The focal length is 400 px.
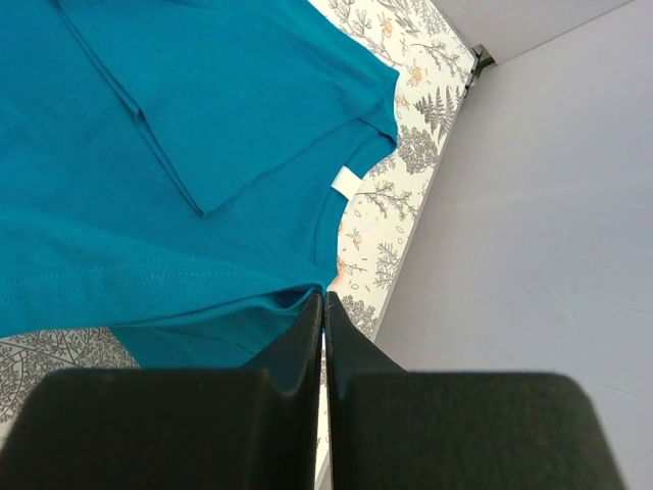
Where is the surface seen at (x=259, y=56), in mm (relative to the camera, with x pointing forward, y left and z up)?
(318, 54, 154)

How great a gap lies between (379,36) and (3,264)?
379 mm

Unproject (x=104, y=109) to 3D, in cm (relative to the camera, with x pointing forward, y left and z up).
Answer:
(25.3, 14.2, 8.9)

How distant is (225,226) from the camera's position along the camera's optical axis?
29.6cm

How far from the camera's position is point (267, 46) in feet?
1.059

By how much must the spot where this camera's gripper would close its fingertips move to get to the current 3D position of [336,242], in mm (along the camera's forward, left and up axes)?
(203, -10, 25)

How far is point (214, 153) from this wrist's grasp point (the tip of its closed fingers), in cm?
18.6

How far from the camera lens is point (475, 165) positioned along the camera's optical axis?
451 mm

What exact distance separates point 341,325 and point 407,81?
0.387 meters

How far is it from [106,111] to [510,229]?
337 millimetres

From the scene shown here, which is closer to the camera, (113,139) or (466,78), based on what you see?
(113,139)

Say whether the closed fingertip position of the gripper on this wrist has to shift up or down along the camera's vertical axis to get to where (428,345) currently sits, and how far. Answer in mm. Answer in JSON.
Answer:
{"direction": "down", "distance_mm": 68}

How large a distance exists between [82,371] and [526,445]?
37 millimetres

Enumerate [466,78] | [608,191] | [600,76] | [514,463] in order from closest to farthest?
[514,463]
[608,191]
[600,76]
[466,78]

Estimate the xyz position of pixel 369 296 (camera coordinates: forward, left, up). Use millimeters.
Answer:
(375, -40, -44)

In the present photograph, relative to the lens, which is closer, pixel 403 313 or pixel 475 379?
pixel 475 379

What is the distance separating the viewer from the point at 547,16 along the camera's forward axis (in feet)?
1.514

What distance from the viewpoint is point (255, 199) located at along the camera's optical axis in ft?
1.023

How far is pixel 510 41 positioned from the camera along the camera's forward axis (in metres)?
0.505

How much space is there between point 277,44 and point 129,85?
0.127 metres

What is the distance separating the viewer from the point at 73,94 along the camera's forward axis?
24.4 centimetres

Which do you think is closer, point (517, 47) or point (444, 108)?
point (444, 108)

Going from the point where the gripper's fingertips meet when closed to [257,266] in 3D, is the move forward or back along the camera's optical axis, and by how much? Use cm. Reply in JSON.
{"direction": "forward", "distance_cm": 16.0}

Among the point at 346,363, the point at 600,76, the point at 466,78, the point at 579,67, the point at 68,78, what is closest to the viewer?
the point at 346,363

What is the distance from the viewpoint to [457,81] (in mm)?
481

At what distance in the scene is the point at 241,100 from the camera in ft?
1.006

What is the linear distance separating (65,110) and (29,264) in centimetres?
11.7
